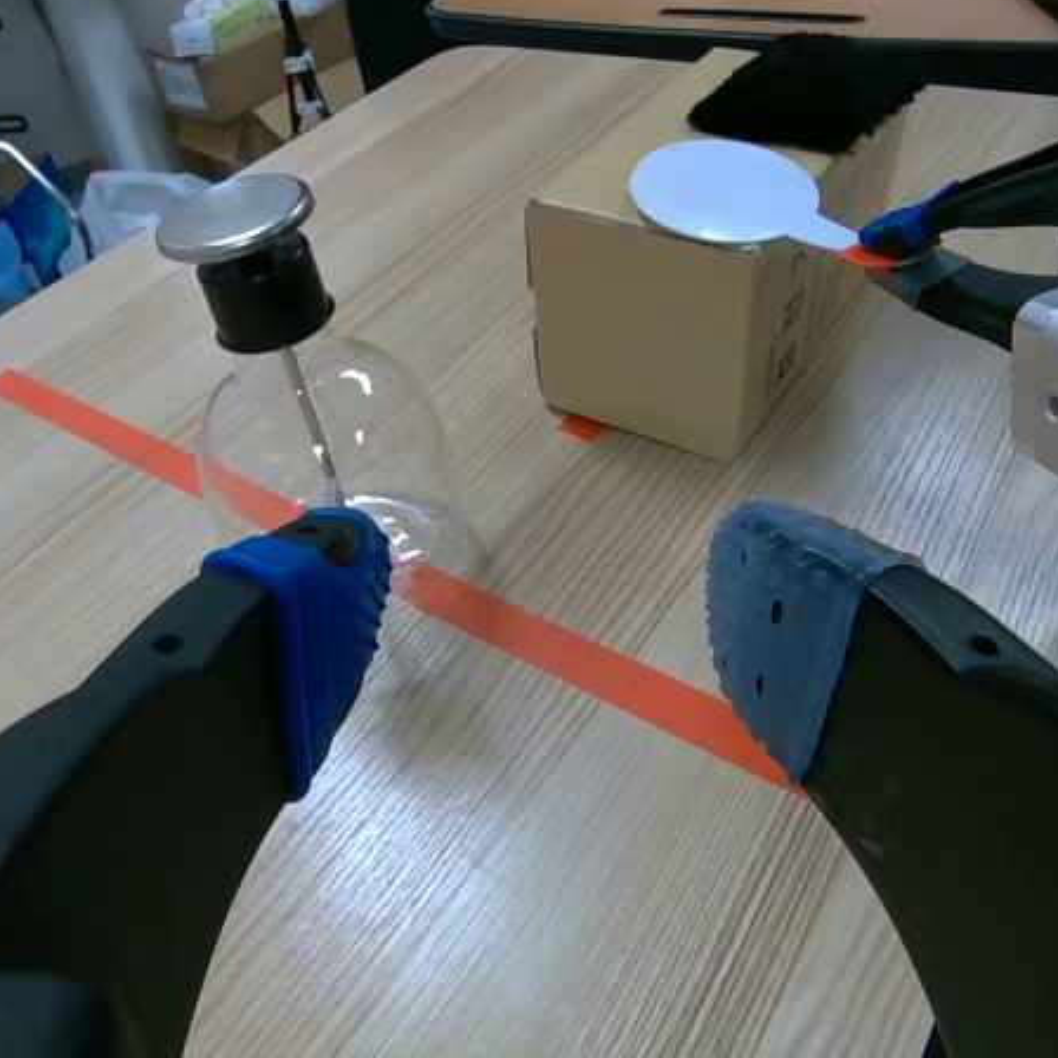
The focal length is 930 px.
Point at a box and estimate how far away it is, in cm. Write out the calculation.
Pixel: (669, 336)
Edge pixels: (585, 151), (780, 394)
Apparent span = sqrt((780 - 585)**2 + (394 - 151)**2) = 312 px
Actual span ~ 13.2 cm
Depth = focal length * actual span / apparent span = 930 * 13.2 / 312 = 39.3 cm
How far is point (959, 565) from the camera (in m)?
0.34
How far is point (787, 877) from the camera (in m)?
0.27
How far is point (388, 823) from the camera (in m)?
0.30
